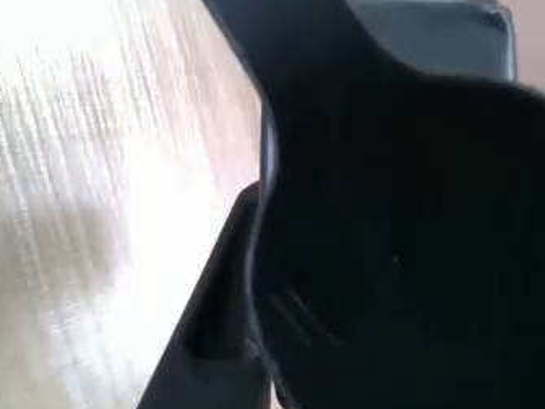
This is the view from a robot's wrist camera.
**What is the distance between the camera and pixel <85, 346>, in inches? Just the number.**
10

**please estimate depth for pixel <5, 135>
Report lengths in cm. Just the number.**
24

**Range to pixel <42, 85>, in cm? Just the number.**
25

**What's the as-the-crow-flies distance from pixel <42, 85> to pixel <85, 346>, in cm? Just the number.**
12

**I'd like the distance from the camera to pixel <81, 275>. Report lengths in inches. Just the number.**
10

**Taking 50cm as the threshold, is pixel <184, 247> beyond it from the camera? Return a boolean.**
False

